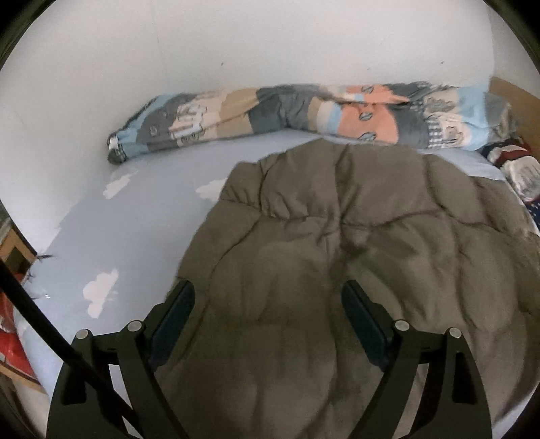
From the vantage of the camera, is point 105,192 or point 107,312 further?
point 105,192

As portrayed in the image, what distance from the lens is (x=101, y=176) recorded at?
62.9 centimetres

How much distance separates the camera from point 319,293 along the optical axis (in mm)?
129

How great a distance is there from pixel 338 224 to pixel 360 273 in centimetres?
4.6

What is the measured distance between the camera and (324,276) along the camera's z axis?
0.136 m

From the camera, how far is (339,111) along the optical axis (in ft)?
1.642

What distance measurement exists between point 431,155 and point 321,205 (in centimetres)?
13.8

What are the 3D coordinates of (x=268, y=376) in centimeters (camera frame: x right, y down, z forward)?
(0.0, 8.9, 9.9)

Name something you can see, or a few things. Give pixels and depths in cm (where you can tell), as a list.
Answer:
- black rod (41, 317)
- light-blue sheet (135, 220): 37.8 cm
- rolled patchwork blanket (270, 108): 54.9 cm
- large olive-brown quilted puffer jacket (354, 243): 14.5 cm

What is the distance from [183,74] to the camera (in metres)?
0.864

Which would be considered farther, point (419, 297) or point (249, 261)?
point (249, 261)

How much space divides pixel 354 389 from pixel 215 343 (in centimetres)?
9.1

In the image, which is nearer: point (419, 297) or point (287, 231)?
point (419, 297)

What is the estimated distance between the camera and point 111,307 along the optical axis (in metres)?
0.233

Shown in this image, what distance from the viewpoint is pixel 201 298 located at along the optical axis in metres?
0.141

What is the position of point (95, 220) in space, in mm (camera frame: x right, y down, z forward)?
(-453, -13, 405)

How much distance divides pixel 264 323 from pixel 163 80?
133.7 cm

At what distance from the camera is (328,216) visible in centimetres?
16.3
